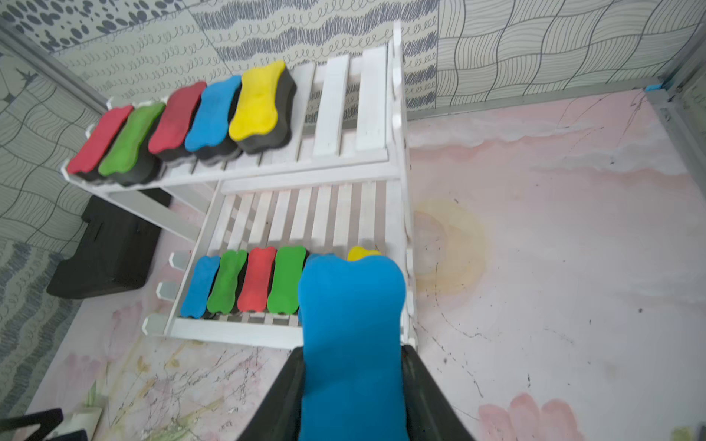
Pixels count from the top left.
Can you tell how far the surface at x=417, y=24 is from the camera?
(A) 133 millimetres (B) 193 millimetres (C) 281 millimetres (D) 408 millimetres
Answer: (D)
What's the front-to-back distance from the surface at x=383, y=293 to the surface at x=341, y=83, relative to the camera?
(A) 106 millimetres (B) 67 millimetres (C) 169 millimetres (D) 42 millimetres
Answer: (A)
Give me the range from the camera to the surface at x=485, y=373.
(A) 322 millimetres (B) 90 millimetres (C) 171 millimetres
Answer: (A)
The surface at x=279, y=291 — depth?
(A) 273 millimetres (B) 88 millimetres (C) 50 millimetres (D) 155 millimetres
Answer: (A)
